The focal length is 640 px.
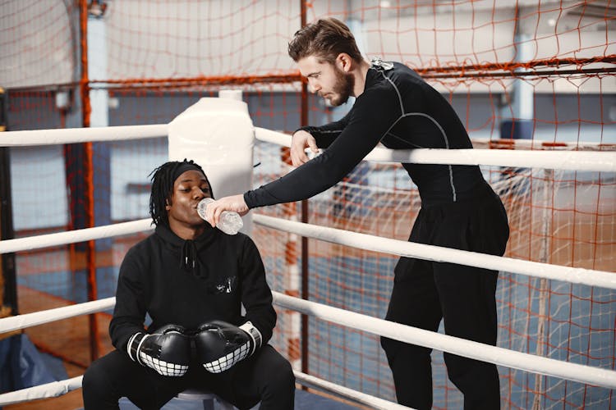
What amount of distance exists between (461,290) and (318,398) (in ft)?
2.78

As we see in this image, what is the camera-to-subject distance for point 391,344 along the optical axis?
5.64 feet

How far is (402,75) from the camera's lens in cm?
153

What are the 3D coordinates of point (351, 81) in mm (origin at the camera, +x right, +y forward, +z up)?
(108, 1591, 309)

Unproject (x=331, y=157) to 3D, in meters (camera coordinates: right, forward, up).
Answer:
(0.05, 1.45, 0.11)

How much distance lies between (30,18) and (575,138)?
1014cm

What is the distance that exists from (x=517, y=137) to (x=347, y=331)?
265 inches

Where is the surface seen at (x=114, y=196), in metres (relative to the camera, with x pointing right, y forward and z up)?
(-2.47, 8.14, 0.11)

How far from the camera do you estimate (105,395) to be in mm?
1505

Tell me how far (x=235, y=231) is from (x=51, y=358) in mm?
2651

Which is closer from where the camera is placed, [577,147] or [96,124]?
[577,147]

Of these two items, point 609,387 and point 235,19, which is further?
point 235,19

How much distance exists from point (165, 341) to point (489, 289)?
0.79m

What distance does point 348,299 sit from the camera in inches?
197

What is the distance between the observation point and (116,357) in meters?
1.55

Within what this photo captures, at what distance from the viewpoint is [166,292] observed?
1636mm

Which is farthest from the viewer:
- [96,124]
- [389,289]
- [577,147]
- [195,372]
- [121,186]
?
[121,186]

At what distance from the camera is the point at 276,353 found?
5.22 feet

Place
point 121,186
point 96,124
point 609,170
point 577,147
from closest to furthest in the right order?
point 609,170, point 577,147, point 96,124, point 121,186

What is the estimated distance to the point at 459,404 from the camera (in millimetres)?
3146

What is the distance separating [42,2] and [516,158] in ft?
16.2

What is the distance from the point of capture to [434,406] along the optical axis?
10.1ft
